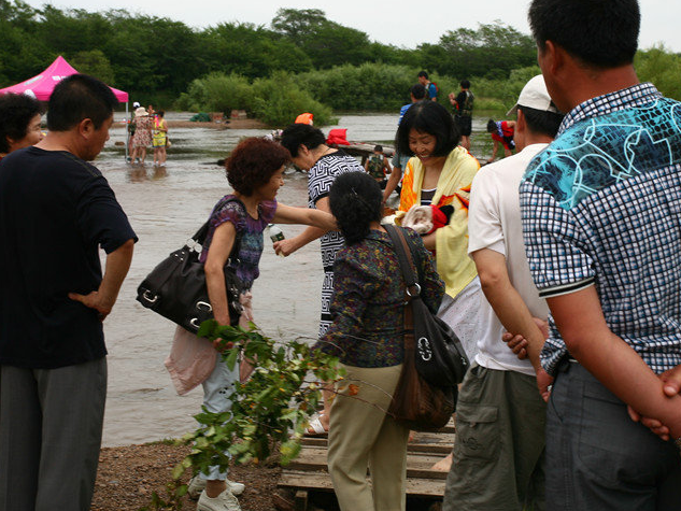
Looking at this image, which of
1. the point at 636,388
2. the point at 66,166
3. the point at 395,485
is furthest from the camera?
the point at 395,485

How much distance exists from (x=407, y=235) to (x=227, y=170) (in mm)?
1112

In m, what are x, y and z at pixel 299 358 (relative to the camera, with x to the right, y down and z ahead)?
(-0.18, 0.46, 3.83)

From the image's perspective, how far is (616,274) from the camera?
1924 mm

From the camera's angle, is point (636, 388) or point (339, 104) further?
point (339, 104)

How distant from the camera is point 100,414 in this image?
3514 mm

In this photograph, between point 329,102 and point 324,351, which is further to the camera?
point 329,102

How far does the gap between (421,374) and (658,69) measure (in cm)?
2207

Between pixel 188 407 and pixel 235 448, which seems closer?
pixel 235 448

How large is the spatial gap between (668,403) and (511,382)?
1.26 m

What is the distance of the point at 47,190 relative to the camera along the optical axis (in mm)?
3310

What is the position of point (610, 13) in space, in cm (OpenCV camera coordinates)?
(64, -58, 200)

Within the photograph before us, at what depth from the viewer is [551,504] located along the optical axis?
2.09 meters

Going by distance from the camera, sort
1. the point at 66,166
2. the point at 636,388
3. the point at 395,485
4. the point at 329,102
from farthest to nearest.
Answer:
the point at 329,102 → the point at 395,485 → the point at 66,166 → the point at 636,388

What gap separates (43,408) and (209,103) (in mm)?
56923

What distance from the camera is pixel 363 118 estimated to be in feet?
201

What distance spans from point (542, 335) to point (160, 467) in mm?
2788

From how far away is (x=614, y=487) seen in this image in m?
1.97

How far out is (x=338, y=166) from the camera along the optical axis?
5993 millimetres

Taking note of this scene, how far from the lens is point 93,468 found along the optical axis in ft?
11.5

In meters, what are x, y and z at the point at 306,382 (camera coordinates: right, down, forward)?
(-0.16, 0.58, 3.94)

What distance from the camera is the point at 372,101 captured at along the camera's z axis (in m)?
77.1

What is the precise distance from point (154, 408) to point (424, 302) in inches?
119
